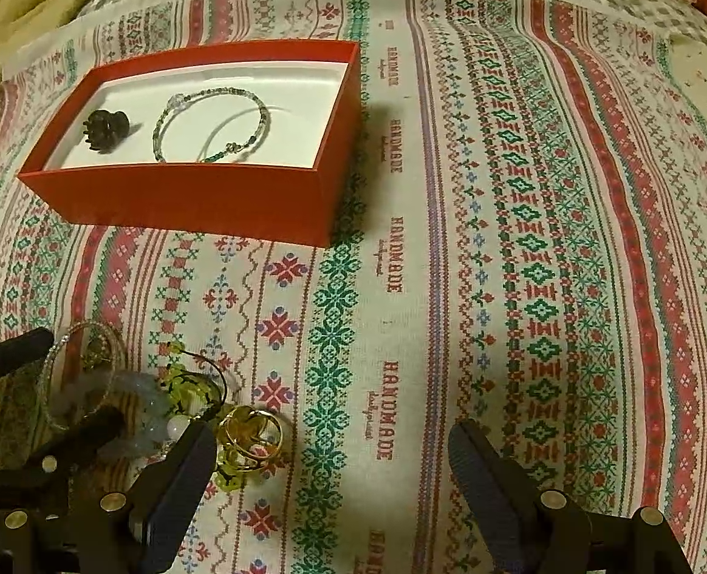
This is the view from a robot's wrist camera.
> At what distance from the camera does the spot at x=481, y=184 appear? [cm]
Approximately 18.1cm
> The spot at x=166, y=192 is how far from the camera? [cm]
Approximately 14.9cm
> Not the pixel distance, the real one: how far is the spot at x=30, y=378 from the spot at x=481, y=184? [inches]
Approximately 10.9in
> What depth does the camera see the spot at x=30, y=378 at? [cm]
Approximately 15.4cm
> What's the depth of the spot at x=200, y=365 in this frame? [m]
Approximately 0.156m
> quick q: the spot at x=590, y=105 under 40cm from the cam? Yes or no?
Yes
